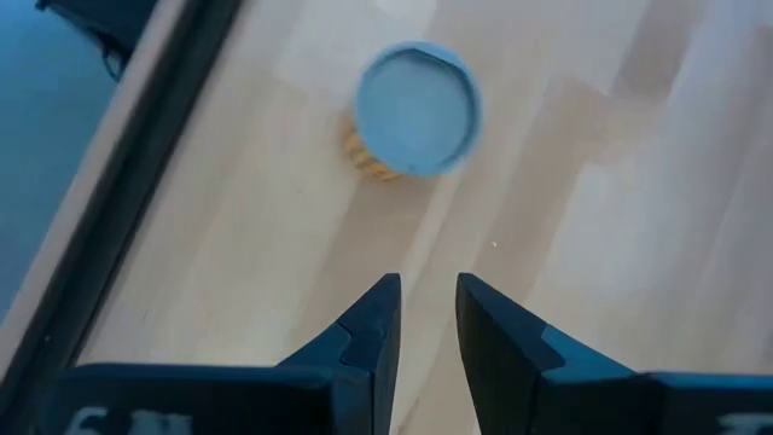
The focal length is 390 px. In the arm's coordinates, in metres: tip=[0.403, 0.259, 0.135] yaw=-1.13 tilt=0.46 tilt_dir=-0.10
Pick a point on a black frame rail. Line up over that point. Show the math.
Black frame rail: at (100, 242)
Where the gripper would land: (353, 261)
Error right in the picture ≈ -0.133 m
Error up in the picture ≈ 0.013 m
Picture right, in the arm's axes = (cos(yaw), sin(yaw)) = (cos(-1.13), sin(-1.13)) = (0.427, -0.904)
Picture up, in the arm's axes = (-sin(yaw), cos(yaw)) = (0.904, 0.427)
Move = error right × picture right + error up × picture up = -0.133 × (0.427, -0.904) + 0.013 × (0.904, 0.427) = (-0.045, 0.126) m
Target = tip + move = (0.403, 0.259) + (-0.045, 0.126) = (0.358, 0.385) m
Length of the move = √((-0.045)² + 0.126²) = 0.134 m
Lined up to begin with (within 0.02 m)? 0.134 ≥ 0.02, so no
